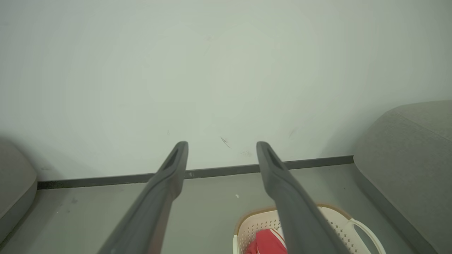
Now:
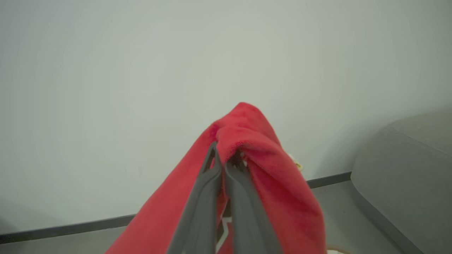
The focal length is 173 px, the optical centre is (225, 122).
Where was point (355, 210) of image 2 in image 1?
[354, 188]
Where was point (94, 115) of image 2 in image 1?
[136, 83]
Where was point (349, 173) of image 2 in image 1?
[352, 156]
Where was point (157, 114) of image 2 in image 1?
[186, 86]
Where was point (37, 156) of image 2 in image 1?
[87, 115]
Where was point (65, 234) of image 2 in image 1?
[102, 184]
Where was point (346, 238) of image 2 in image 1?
[342, 209]
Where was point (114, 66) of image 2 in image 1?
[156, 43]
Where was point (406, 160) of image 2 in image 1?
[401, 139]
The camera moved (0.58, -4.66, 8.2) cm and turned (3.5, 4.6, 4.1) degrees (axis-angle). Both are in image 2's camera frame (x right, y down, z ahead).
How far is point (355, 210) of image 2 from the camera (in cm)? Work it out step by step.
Match in image 1: (354, 188)
Lens distortion: too large to triangulate
Estimated depth ~ 57.0 cm
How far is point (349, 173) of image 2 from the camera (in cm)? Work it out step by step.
Match in image 1: (352, 156)
Lens distortion: small
Without the rotation = (352, 156) rotated by (-3.5, -4.6, -4.1) degrees = (335, 157)
Parallax in y = 157 - 173 = -16 px
Pixels from centre = 157 - 122 = 35 px
Depth = (focal length * move down - pixels from centre * move ahead) / parallax = (173 * (-4.66) - 35 * 8.2) / (-16) = (-806.18 - 287) / (-16) = -1093.18 / (-16) = 68.3 cm
